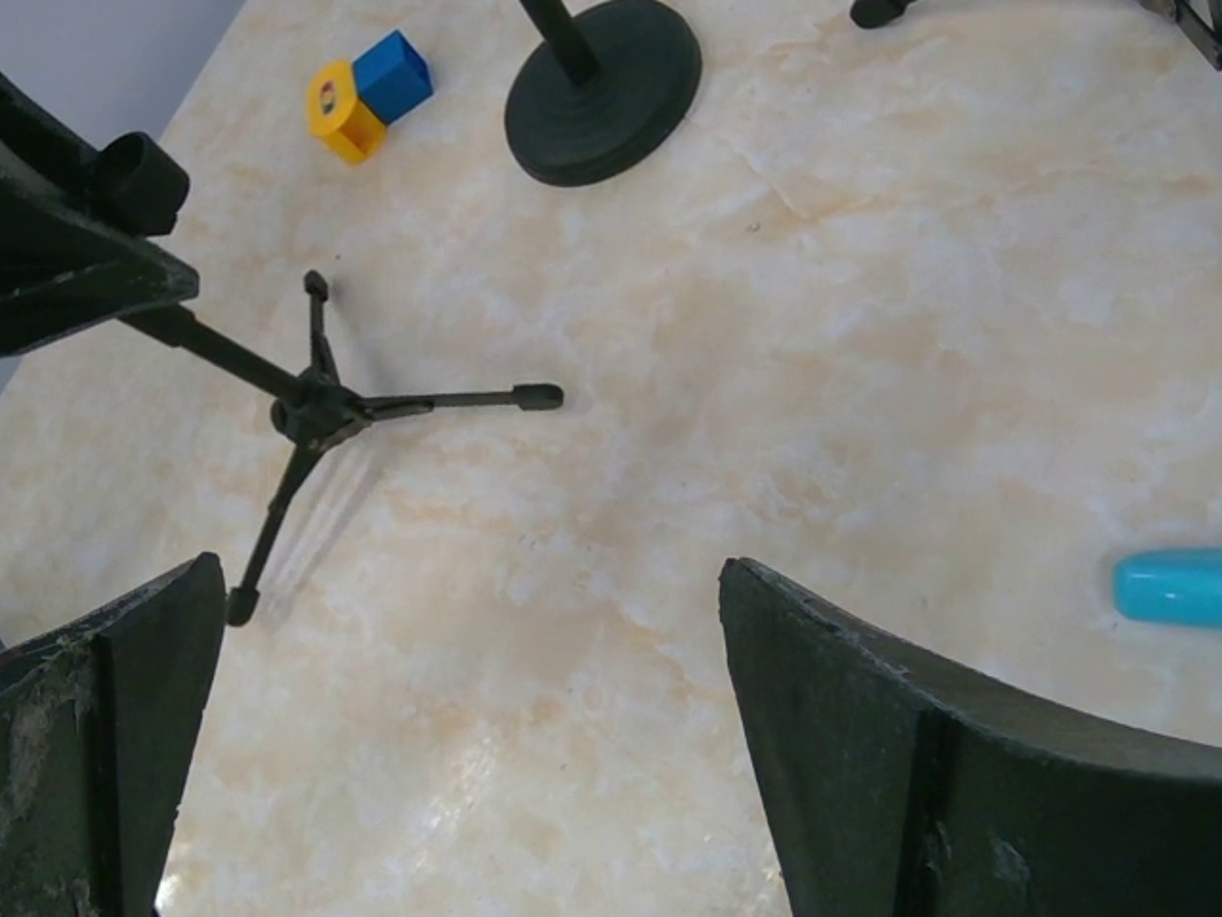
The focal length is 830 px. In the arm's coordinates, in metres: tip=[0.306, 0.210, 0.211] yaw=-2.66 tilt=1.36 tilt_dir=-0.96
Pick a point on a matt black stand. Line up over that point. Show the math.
Matt black stand: at (602, 94)
Going straight down, the gripper lands at: (752, 723)
Error right in the picture ~ -0.026 m
Error up in the picture ~ 0.308 m
Picture right, in the arm's axes = (cos(yaw), sin(yaw)) = (cos(-2.66), sin(-2.66)) = (-0.886, -0.463)
Picture up, in the arm's axes = (-sin(yaw), cos(yaw)) = (0.463, -0.886)
Move = error right * picture right + error up * picture up = -0.026 * (-0.886, -0.463) + 0.308 * (0.463, -0.886) = (0.166, -0.261) m
New position = tip + move = (0.306, 0.210) + (0.166, -0.261) = (0.472, -0.051) m
Length of the move = sqrt(0.166**2 + (-0.261)**2) = 0.309 m
Lined up before the move (within 0.02 m)? 0.309 >= 0.02, so no
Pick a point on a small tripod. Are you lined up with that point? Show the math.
Small tripod: at (321, 411)
Going straight down, the gripper lands at: (752, 723)
Error right in the picture ~ -0.177 m
Error up in the picture ~ 0.154 m
Picture right, in the arm's axes = (cos(yaw), sin(yaw)) = (cos(-2.66), sin(-2.66)) = (-0.886, -0.463)
Picture up, in the arm's axes = (-sin(yaw), cos(yaw)) = (0.463, -0.886)
Move = error right * picture right + error up * picture up = -0.177 * (-0.886, -0.463) + 0.154 * (0.463, -0.886) = (0.228, -0.054) m
New position = tip + move = (0.306, 0.210) + (0.228, -0.054) = (0.534, 0.156) m
Length of the move = sqrt(0.228**2 + (-0.054)**2) = 0.234 m
Lined up (within 0.02 m)? 0.234 >= 0.02, so no
